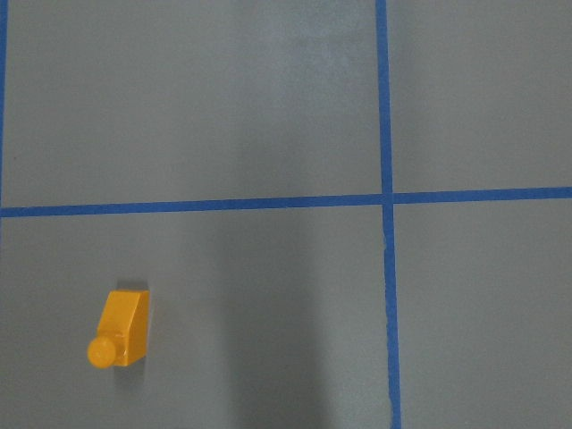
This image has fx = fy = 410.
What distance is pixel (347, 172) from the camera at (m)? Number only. 0.390
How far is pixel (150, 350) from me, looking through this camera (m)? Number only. 0.405
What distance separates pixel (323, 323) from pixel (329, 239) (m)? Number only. 0.078
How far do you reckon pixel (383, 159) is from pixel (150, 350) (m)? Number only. 0.291
